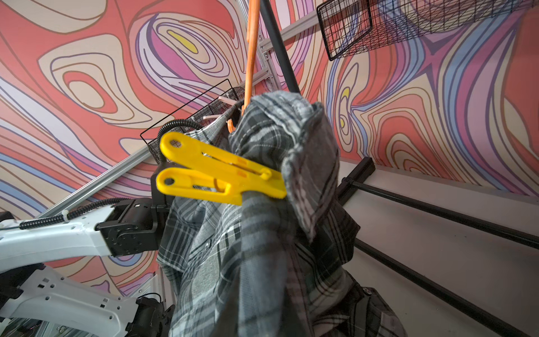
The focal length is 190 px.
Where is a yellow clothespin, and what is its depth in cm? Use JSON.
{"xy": [222, 177], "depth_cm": 8.3}
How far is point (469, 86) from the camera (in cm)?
38.7
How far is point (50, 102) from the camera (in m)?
0.501
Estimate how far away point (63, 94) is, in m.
0.511
